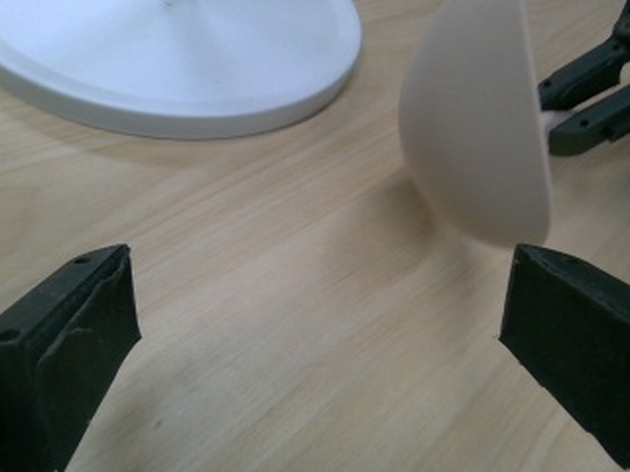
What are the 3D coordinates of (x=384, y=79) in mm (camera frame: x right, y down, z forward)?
(38, -87, 241)

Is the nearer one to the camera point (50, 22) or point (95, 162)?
point (95, 162)

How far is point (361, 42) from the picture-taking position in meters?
0.235

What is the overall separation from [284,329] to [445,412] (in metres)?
0.058

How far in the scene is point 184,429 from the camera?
0.379ft

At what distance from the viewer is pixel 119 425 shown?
0.111 metres

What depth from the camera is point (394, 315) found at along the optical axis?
15.6 centimetres

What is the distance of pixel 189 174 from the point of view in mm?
166

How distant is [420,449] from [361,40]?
7.90 inches

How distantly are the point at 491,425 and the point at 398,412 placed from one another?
32 mm

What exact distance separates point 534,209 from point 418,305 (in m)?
0.057

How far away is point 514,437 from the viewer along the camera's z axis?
143 millimetres

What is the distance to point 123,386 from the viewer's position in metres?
0.117

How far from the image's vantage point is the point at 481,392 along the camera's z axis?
0.487ft

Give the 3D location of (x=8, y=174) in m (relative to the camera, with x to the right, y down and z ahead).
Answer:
(-0.110, -0.022, 0.143)

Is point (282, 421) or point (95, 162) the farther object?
point (95, 162)

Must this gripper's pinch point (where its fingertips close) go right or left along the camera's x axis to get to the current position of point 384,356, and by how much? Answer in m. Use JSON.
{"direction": "right", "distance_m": 0.024}

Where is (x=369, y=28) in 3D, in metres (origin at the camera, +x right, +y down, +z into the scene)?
(0.033, -0.129, 0.269)

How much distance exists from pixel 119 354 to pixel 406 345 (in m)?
0.099

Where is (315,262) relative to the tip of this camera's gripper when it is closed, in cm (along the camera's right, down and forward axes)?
(0.0, 0.2, 4.5)

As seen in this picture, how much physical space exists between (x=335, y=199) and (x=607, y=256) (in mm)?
130

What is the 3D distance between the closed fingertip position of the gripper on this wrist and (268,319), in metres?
0.037

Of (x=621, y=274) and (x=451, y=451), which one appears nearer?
(x=451, y=451)

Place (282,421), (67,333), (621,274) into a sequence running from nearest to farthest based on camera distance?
(67,333) → (282,421) → (621,274)

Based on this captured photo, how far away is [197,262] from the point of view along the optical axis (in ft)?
0.477

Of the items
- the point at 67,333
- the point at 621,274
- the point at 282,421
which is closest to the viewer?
the point at 67,333

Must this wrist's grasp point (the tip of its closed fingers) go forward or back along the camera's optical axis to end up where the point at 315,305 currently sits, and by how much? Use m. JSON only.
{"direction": "forward", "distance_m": 0.035}
